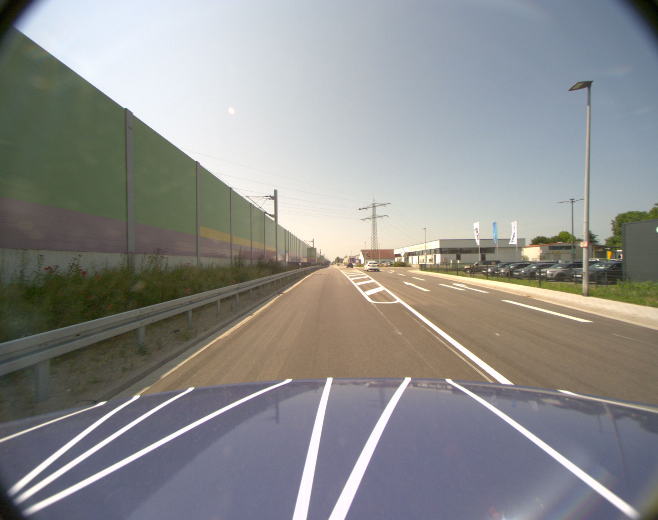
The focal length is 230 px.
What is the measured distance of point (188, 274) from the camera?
867cm

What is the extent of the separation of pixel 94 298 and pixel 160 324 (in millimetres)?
2155

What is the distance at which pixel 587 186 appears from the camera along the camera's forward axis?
884 centimetres

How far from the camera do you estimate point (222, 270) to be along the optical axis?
1156cm

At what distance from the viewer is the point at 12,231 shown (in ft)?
15.3

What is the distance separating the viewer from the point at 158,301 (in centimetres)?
643

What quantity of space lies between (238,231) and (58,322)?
39.9 ft

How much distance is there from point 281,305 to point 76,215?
240 inches

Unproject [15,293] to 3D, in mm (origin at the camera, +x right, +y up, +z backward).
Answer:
(-5420, -538, -3974)

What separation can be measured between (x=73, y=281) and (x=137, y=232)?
129 inches

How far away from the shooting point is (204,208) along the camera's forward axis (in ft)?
38.4

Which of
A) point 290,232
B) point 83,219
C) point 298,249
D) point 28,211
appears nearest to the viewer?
point 28,211

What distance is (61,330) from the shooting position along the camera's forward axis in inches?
157

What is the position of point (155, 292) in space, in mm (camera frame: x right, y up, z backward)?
(-4735, -811, -6250)

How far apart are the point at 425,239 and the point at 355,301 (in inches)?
1441

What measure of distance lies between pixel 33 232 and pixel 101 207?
1.75 meters

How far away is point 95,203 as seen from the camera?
6327 millimetres

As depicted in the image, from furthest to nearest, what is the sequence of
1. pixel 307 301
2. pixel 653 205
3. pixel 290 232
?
pixel 653 205 > pixel 290 232 > pixel 307 301

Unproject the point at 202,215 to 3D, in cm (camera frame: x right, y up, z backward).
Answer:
(-634, 232, -1149)

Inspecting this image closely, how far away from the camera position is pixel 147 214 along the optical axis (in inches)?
319

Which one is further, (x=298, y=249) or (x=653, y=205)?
(x=653, y=205)

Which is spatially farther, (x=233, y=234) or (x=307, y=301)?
(x=233, y=234)

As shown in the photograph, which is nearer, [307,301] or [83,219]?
[83,219]
